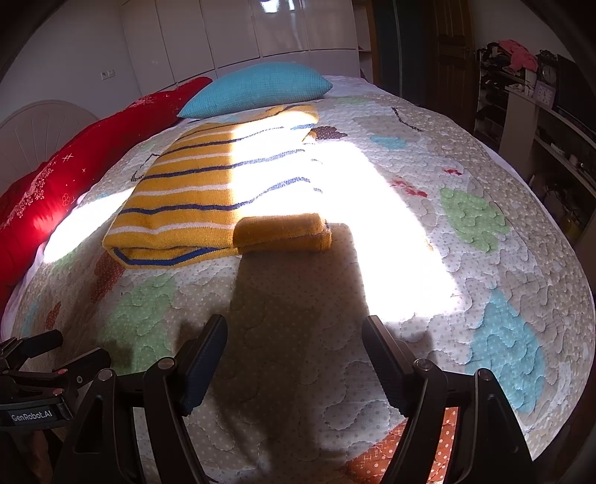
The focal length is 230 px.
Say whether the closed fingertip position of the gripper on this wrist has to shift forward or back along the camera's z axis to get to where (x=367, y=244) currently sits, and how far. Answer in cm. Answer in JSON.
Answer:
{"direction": "forward", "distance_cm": 3.6}

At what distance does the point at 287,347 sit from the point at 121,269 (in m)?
0.194

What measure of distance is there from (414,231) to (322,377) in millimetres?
131

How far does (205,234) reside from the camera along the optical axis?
0.155 metres

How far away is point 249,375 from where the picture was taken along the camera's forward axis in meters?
0.117

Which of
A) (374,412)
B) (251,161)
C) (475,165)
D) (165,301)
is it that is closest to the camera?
(374,412)

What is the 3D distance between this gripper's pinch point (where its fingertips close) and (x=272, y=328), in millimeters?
17

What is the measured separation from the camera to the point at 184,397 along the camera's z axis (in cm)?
6.1

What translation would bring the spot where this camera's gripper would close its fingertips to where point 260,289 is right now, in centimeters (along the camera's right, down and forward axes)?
(-2.4, -1.3, 2.5)

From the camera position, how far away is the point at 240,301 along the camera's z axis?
150mm

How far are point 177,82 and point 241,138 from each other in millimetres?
2351

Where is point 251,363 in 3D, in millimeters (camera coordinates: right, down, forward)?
(-25, 63, 122)

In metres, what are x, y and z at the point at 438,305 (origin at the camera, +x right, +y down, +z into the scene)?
(0.092, 0.032, 0.123)

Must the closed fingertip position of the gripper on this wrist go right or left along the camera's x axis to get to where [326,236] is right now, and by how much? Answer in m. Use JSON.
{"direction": "right", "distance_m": 0.022}

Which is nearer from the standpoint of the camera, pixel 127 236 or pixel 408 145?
pixel 127 236

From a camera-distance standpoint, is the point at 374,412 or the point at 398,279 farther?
the point at 398,279

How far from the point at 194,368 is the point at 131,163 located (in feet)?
2.053

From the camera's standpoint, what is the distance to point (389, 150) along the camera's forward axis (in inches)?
10.41

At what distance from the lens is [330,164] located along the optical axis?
254 millimetres

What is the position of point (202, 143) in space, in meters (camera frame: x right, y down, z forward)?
(-0.098, -0.121, 0.210)

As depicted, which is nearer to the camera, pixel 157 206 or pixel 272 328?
pixel 272 328

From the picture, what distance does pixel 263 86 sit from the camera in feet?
1.572

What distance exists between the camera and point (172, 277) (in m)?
0.173

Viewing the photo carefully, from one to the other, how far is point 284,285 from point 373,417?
0.332ft

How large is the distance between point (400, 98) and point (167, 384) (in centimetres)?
72.0

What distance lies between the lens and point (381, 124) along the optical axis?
0.330m

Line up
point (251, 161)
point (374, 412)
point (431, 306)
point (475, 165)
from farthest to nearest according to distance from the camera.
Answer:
point (475, 165) > point (251, 161) > point (431, 306) > point (374, 412)
